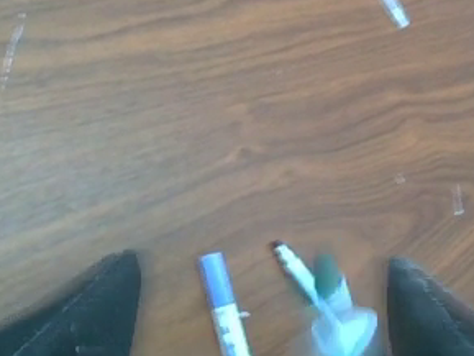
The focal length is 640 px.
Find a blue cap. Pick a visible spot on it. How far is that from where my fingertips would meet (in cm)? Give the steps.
Where the fingertips would meet: at (260, 273), depth ≈ 14.8 cm
Blue cap: at (214, 264), depth ≈ 36.4 cm
Forward = object depth − fingertip depth = 36.4 − 14.8 = 21.6 cm
Right of the fingertips ≈ -3.8 cm
Down from the fingertips ≈ 3.1 cm
Straight-line distance = √(forward² + right² + down²) = √(21.6² + (-3.8)² + 3.1²) = 22.1 cm
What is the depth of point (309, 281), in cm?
40.3
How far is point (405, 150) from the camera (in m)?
0.484
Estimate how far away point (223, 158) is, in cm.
39.1
